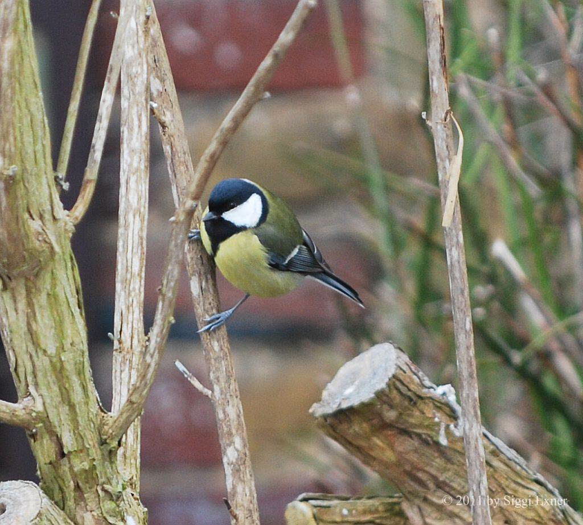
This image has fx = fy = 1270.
The bare twig seen at (154, 339) and the dry stick seen at (100, 125) are 16.6 centimeters apart.
The photo places the bare twig seen at (154, 339) at a depth of 80.6 centimeters.
The depth of the spot at (463, 339) is 80.3 centimeters.
